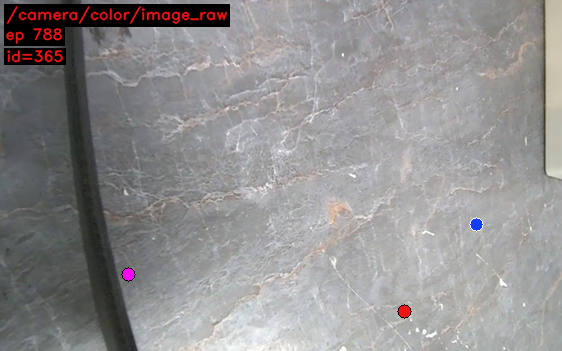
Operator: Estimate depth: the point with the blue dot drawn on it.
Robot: 0.305 m
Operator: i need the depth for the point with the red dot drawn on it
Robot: 0.239 m
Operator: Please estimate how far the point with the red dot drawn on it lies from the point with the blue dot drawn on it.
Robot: 0.122 m
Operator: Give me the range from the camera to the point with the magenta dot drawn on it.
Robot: 0.135 m
